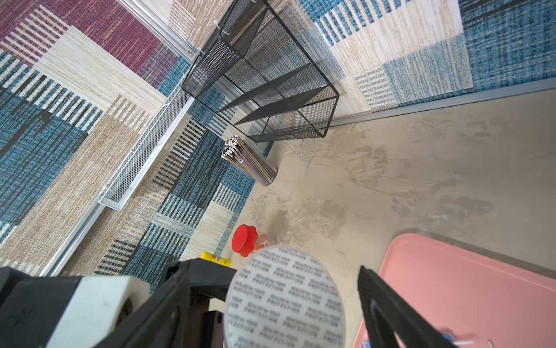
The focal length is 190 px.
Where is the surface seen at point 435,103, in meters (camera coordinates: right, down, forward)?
(0.346, -0.139, 0.419)

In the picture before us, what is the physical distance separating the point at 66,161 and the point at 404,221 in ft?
2.659

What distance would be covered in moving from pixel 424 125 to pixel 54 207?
0.911 meters

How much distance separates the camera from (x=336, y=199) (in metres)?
0.466

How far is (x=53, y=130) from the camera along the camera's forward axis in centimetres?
50.1

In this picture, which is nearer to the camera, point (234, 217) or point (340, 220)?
point (340, 220)

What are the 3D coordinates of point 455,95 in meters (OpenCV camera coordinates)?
(0.379, -0.149, 0.407)

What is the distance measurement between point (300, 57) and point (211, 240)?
0.665 metres

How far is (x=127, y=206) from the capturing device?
1.980 feet

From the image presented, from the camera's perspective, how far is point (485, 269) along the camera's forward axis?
0.817 ft

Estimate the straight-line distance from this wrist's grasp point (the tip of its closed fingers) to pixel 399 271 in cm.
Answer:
31.0

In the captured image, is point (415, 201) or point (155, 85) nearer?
point (415, 201)

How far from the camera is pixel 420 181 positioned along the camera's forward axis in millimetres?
357

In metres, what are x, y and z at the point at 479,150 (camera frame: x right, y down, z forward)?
(0.335, -0.033, 0.317)

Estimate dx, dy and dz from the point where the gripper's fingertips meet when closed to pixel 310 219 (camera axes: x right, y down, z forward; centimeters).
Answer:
(8.9, 6.2, 39.8)

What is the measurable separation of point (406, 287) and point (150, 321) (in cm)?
35.3

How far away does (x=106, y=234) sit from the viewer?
0.577m

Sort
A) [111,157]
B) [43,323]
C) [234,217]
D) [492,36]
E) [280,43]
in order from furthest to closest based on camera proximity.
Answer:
[234,217] → [111,157] → [280,43] → [492,36] → [43,323]

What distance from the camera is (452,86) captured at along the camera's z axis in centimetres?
40.0

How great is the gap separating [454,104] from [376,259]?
326 mm

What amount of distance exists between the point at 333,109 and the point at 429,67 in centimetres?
19.9

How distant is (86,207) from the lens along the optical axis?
0.548 m

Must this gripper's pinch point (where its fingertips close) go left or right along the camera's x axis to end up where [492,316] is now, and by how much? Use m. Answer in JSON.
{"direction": "right", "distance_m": 0.256}

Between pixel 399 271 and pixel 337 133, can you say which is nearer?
pixel 399 271

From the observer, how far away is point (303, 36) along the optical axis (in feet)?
1.479

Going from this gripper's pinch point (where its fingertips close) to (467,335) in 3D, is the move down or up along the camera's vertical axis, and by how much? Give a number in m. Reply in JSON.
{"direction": "down", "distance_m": 0.132}

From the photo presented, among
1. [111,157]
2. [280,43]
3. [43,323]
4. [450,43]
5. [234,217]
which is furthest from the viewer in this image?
[234,217]
